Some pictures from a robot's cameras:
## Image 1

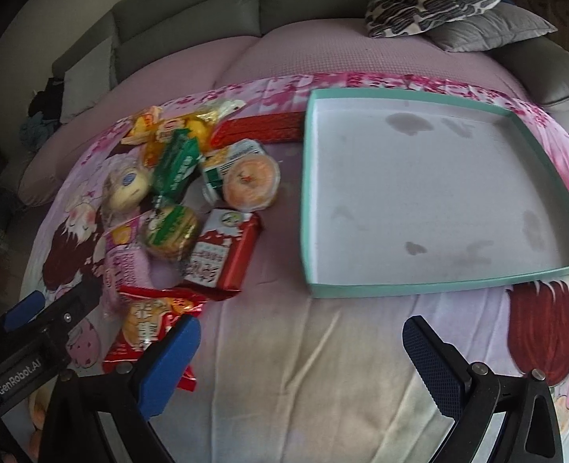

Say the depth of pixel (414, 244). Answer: Roughly 0.164 meters.
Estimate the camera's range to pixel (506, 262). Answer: The camera is 0.136 meters from pixel (506, 262).
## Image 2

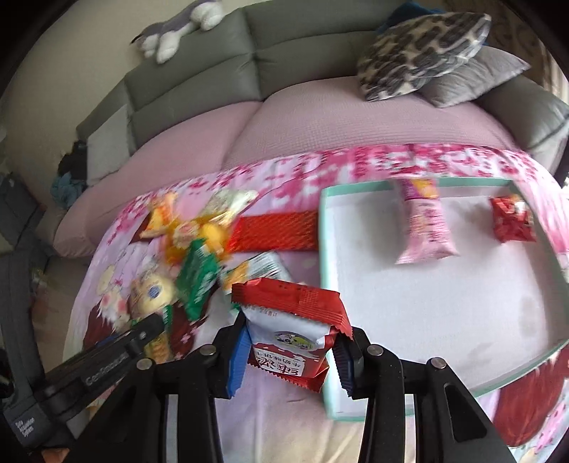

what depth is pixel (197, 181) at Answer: Somewhere near 0.394 meters.
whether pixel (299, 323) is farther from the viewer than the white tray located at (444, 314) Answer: No.
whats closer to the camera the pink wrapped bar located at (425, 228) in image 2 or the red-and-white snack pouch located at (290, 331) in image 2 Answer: The red-and-white snack pouch, by the look of it.
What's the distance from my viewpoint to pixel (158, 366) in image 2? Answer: Estimated at 0.067 meters.
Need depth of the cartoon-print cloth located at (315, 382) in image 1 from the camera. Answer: That's 0.132 meters.
